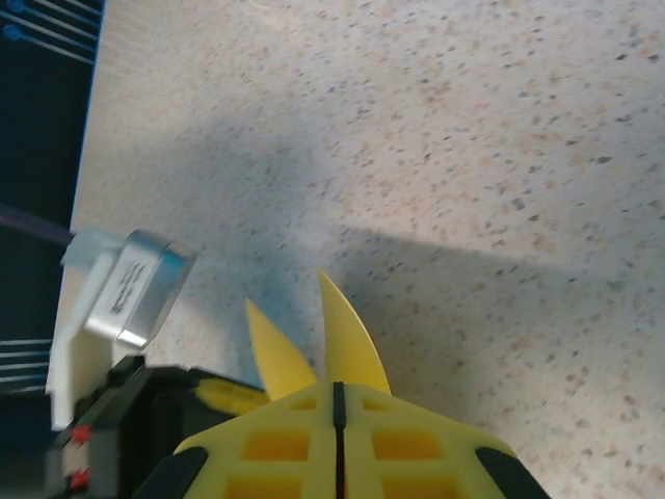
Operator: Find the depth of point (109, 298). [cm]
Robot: 14.5 cm
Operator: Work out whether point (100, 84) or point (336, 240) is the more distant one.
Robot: point (100, 84)
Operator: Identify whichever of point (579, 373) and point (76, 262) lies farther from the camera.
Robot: point (76, 262)
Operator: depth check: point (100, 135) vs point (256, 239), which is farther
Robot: point (100, 135)
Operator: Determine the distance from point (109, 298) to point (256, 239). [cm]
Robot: 11.5 cm
